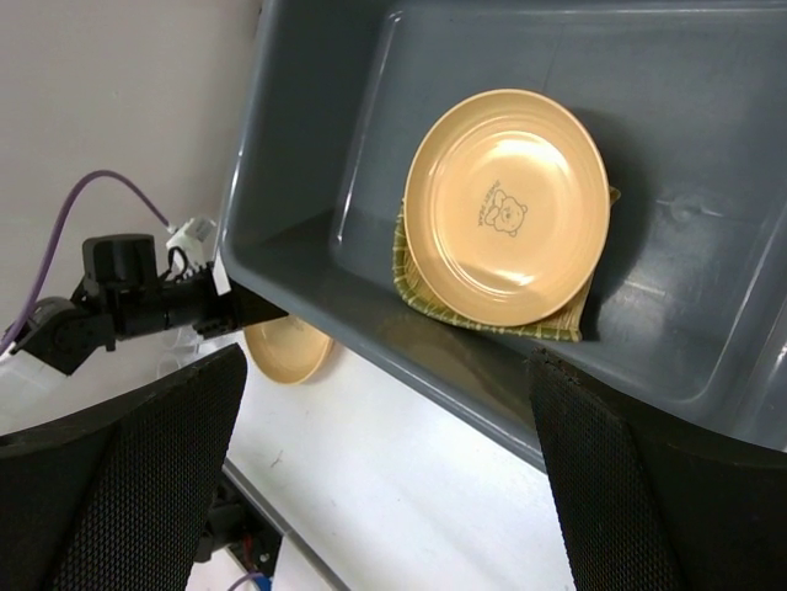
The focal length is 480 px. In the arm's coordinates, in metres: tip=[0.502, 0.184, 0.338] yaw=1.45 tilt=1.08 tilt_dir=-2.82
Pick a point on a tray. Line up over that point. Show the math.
Tray: at (676, 85)
Going straight down, the gripper lands at: (641, 332)
Error right in the picture ≈ 0.033 m
Error up in the picture ≈ 0.193 m
Picture right, in the arm's axes = (cos(yaw), sin(yaw)) = (cos(1.45), sin(1.45)) = (0.121, 0.993)
Picture up, in the arm's axes = (-sin(yaw), cos(yaw)) = (-0.993, 0.121)
Move = error right × picture right + error up × picture up = 0.033 × (0.121, 0.993) + 0.193 × (-0.993, 0.121) = (-0.188, 0.056) m
Goal = tip + move = (0.502, 0.184) + (-0.188, 0.056) = (0.314, 0.240) m
Distance to move = √((-0.188)² + 0.056²) = 0.196 m
Lined up before the move (within 0.02 m)? 0.196 ≥ 0.02, so no
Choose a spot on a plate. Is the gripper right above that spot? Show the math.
Plate: at (507, 191)
Going straight down, the gripper lands at: (641, 332)
Error right in the picture ≈ -0.092 m
Error up in the picture ≈ 0.120 m
Picture right, in the arm's axes = (cos(yaw), sin(yaw)) = (cos(1.45), sin(1.45)) = (0.121, 0.993)
Picture up, in the arm's axes = (-sin(yaw), cos(yaw)) = (-0.993, 0.121)
Move = error right × picture right + error up × picture up = -0.092 × (0.121, 0.993) + 0.120 × (-0.993, 0.121) = (-0.130, -0.077) m
Goal = tip + move = (0.502, 0.184) + (-0.130, -0.077) = (0.372, 0.107) m
Distance to move = √((-0.130)² + (-0.077)²) = 0.151 m
Lined up (within 0.02 m)? 0.151 ≥ 0.02, so no
